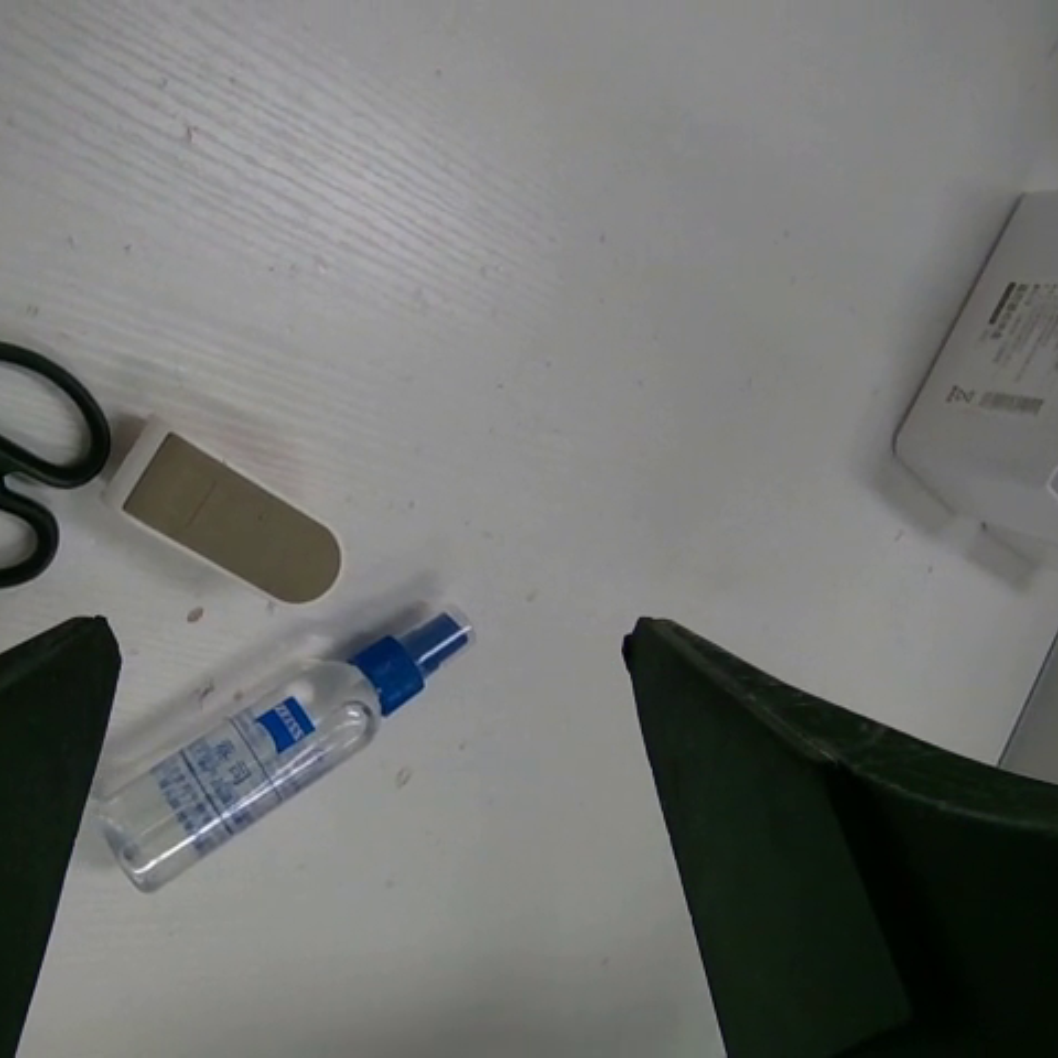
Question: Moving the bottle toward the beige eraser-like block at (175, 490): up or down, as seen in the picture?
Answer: Up.

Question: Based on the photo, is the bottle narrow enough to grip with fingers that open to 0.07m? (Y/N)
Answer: Y.

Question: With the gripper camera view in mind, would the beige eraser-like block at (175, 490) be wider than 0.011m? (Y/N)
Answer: Y.

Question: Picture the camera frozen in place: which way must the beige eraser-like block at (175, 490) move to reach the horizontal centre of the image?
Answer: Right.

